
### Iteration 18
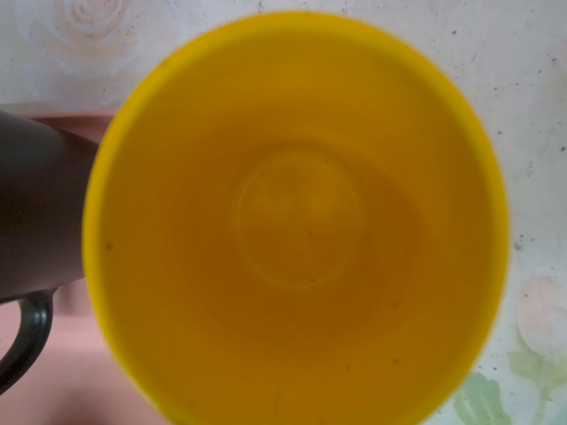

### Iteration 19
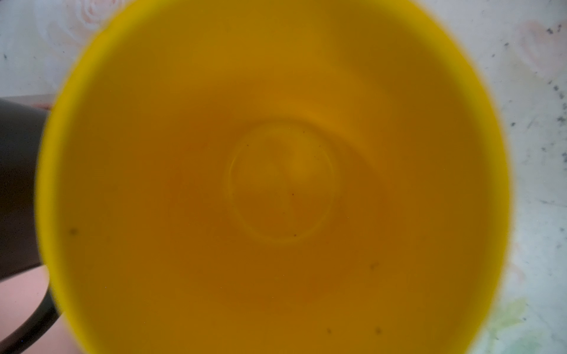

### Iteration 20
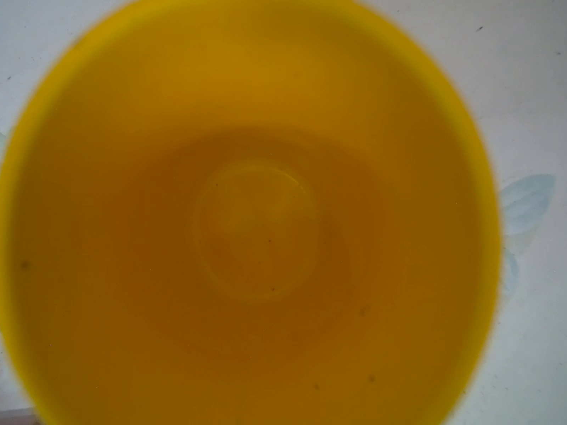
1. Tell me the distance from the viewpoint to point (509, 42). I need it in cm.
19.9 cm
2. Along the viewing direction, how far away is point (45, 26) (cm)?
18.2 cm
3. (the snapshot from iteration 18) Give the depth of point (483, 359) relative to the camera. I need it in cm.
14.4 cm
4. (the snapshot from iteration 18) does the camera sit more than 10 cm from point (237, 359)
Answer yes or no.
no
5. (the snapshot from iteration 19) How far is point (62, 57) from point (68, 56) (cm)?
0.5 cm
